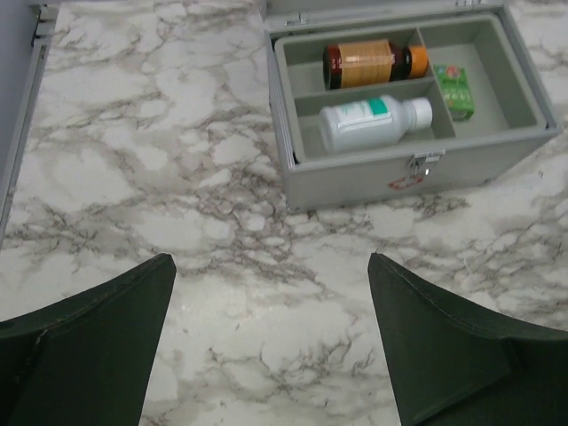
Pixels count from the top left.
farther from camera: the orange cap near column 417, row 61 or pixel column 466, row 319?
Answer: orange cap near column 417, row 61
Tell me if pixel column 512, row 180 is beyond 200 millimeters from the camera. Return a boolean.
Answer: True
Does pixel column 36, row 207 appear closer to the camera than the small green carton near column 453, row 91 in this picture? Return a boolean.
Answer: False
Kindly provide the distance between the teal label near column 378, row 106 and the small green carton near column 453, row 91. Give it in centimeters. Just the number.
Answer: 9.3
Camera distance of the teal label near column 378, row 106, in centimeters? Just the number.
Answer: 31.0
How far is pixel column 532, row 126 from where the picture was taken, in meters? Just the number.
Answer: 0.325
